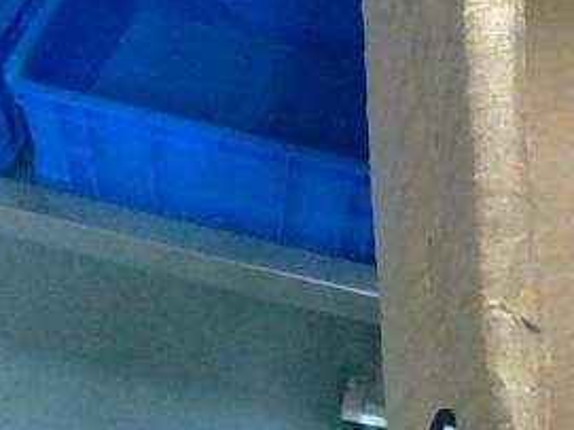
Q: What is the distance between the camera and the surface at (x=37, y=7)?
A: It's roughly 0.903 m from the lens.
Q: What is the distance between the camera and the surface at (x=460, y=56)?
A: It's roughly 0.077 m from the lens.
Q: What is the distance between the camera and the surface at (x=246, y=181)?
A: It's roughly 0.845 m from the lens.
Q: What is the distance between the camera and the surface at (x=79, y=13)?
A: It's roughly 0.943 m from the lens.
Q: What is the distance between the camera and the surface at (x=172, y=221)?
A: It's roughly 0.916 m from the lens.
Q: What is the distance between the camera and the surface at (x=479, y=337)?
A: It's roughly 0.072 m from the lens.
